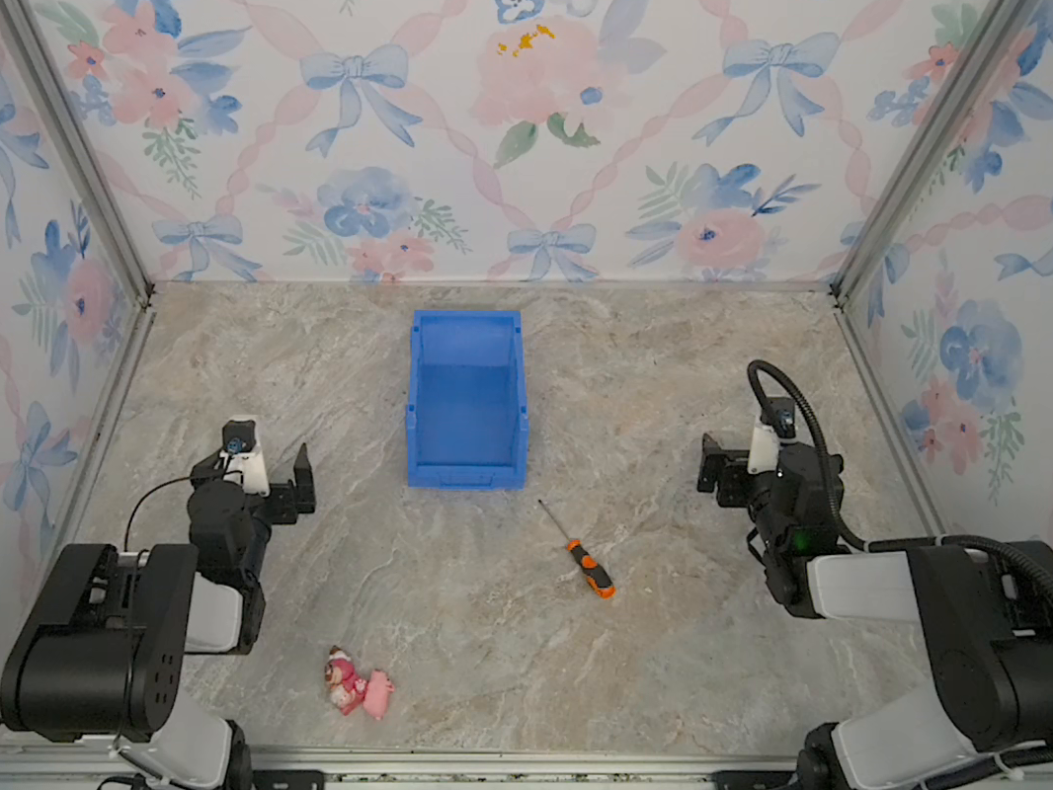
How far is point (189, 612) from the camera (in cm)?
52.5
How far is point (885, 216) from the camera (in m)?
1.118
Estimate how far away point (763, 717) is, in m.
0.818
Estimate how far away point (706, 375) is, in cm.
111.5
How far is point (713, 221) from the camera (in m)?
1.167
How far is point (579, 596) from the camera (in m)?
0.901
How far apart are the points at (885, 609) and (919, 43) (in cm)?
74.2
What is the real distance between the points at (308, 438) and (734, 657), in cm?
60.8
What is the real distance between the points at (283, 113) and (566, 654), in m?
0.792
